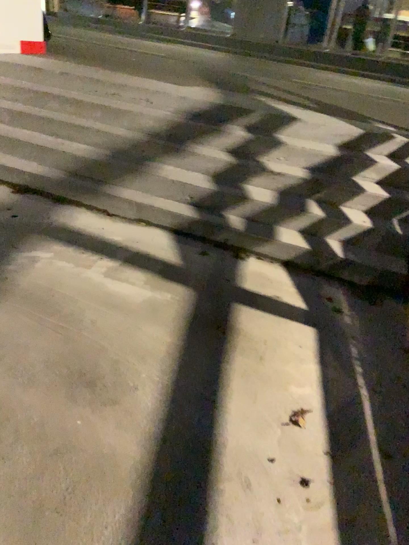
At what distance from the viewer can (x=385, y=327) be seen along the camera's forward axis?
107 inches

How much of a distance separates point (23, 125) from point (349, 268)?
10.6ft

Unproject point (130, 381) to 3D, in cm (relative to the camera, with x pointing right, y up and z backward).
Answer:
(-33, -51, -202)

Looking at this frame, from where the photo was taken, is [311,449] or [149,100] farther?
[149,100]

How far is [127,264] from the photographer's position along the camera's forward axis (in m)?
2.99

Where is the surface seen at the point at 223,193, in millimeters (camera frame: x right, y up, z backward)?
(161, 589, -3643)

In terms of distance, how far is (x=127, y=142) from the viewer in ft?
13.4

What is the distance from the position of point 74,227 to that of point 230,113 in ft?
6.00

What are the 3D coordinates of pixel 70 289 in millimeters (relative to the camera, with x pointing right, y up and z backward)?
(-775, -133, -2617)

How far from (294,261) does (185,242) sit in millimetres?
816

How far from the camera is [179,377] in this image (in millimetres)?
2102

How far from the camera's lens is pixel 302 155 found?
12.4 ft

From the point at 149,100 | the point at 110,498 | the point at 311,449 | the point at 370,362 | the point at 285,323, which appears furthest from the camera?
the point at 149,100

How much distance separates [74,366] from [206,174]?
2.20 m

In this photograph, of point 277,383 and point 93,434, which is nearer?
point 93,434

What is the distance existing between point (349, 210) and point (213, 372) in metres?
1.91

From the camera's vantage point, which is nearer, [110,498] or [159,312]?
[110,498]

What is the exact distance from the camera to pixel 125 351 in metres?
2.20

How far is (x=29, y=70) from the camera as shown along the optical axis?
4.80m

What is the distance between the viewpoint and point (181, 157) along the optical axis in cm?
390

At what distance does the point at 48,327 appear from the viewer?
226 centimetres

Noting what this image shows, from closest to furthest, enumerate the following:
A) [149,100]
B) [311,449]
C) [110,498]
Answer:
[110,498] → [311,449] → [149,100]

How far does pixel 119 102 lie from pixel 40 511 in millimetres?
3804
